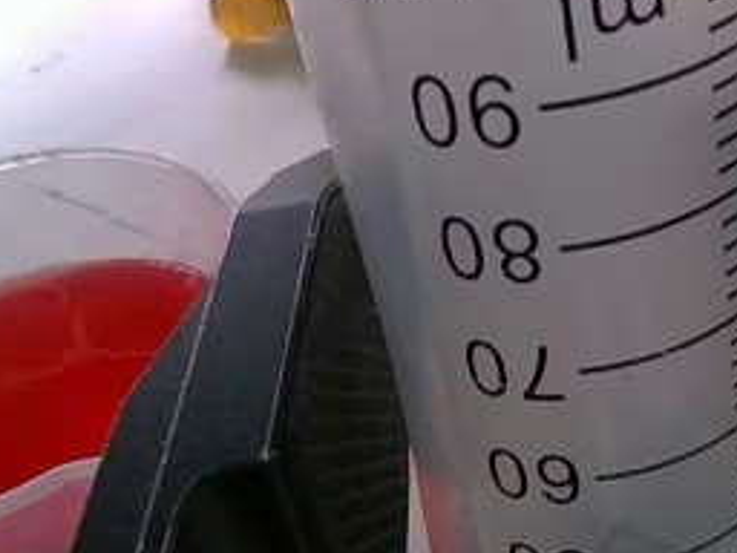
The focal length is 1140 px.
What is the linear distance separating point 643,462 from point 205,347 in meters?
0.030

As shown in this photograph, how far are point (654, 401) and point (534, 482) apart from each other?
1.0 centimetres

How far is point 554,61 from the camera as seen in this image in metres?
0.062

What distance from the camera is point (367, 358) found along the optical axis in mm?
79

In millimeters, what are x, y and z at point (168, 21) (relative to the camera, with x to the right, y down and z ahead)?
(-92, -118, 524)

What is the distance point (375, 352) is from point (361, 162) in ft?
0.049

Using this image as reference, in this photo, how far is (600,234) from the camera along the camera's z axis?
6.8cm

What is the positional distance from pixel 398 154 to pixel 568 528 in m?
0.030

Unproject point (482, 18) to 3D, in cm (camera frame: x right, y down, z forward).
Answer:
(0.6, -1.4, 6.1)

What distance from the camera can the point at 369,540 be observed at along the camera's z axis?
0.240 ft

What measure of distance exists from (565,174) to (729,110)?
0.036 ft

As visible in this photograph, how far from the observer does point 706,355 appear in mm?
75

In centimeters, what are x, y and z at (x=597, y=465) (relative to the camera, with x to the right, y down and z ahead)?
(1.5, 1.3, 7.8)

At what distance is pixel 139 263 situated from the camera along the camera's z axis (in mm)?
198

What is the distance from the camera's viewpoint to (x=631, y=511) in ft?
0.263

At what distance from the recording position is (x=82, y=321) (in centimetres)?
20.4

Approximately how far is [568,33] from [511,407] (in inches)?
1.06

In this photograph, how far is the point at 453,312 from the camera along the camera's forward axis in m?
0.074
